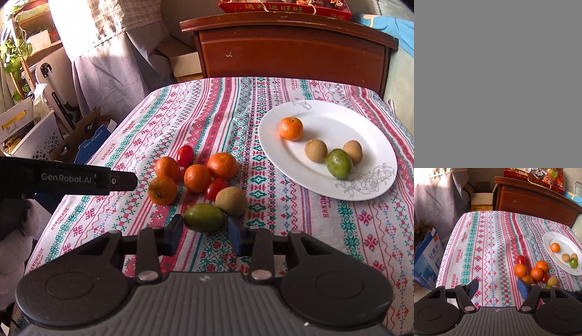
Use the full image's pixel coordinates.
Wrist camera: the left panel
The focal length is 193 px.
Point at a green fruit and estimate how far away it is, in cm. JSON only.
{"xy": [204, 217], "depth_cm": 13.9}
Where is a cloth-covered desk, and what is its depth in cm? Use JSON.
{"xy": [305, 211], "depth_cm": 16.2}
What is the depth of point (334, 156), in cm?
16.5
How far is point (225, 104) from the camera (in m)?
0.331
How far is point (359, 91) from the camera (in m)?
0.289
